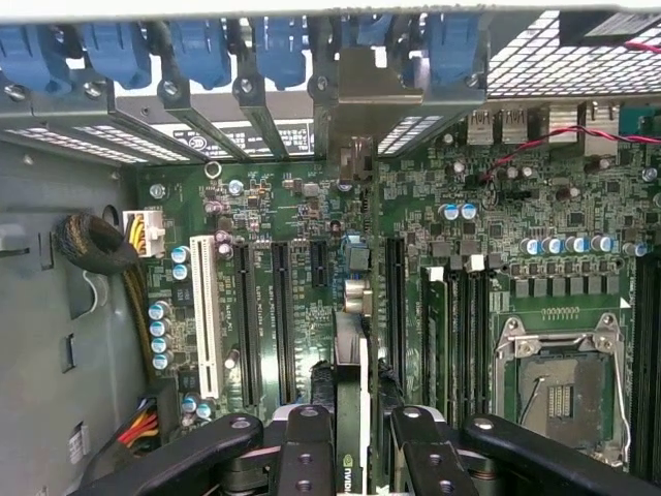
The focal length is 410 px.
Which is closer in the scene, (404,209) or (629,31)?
(629,31)

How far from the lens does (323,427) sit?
3.88 inches

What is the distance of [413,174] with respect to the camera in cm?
22.0

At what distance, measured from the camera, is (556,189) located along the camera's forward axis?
22.3 centimetres

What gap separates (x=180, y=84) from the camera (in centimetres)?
10.7

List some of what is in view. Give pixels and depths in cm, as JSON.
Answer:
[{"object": "motherboard", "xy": [310, 217], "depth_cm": 22.0}, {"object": "gpu", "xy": [353, 381], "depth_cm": 12.9}]

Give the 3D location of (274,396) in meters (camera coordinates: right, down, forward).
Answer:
(-0.031, 0.080, 0.228)

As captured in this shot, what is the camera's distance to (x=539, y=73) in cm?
15.1

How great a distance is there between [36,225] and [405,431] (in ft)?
0.48

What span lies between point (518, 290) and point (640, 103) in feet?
0.36

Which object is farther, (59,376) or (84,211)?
(84,211)

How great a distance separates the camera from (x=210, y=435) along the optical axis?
92mm

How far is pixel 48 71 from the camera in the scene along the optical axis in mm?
96

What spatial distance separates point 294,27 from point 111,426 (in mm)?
192

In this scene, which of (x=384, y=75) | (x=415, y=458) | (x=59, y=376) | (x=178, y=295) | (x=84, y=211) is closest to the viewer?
(x=415, y=458)

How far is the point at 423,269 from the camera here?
0.22 m

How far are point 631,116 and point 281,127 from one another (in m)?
0.19

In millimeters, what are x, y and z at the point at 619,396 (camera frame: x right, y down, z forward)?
(167, 83, 231)
